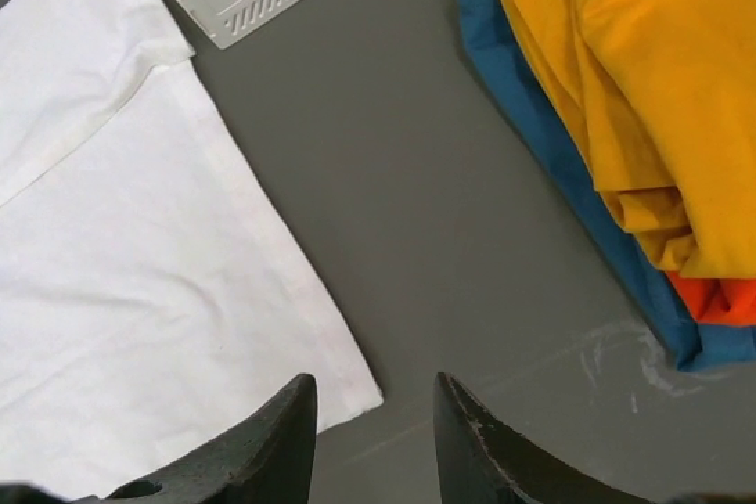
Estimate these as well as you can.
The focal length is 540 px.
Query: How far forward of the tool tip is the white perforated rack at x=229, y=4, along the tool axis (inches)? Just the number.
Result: 10.0
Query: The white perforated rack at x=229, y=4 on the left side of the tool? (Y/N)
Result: Y
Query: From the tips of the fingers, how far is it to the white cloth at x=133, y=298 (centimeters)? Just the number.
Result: 24.3
